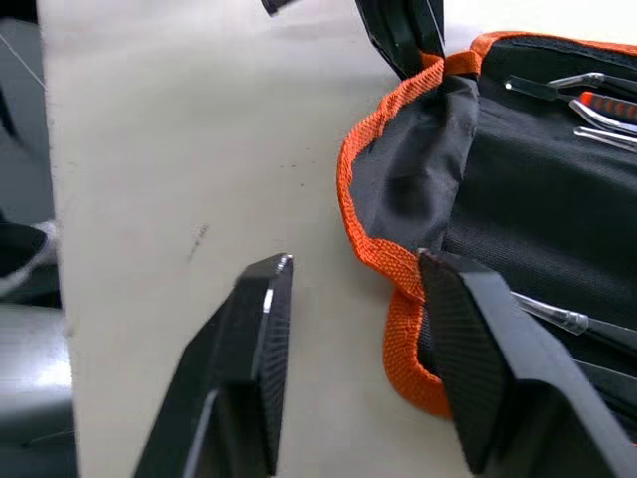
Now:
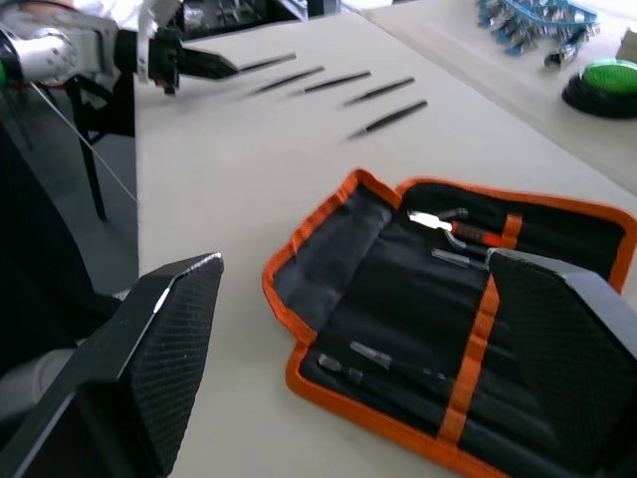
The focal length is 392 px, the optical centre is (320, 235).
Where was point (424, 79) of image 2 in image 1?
out of view
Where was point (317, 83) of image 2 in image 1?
out of view
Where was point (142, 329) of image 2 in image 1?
on the gripper
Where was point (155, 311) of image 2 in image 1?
on the gripper
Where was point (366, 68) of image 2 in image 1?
out of view
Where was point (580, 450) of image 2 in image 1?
on the gripper
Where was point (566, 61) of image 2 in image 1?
out of view
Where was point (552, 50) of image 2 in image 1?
out of view
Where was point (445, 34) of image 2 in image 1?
out of view
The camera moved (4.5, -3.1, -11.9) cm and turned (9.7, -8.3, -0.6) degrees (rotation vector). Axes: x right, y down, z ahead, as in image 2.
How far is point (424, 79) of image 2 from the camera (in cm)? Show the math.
Same point in image 1: out of view, so can't triangulate
Depth ≈ 46.5 cm
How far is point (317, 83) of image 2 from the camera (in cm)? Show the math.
Same point in image 1: out of view, so can't triangulate
Depth ≈ 48.1 cm
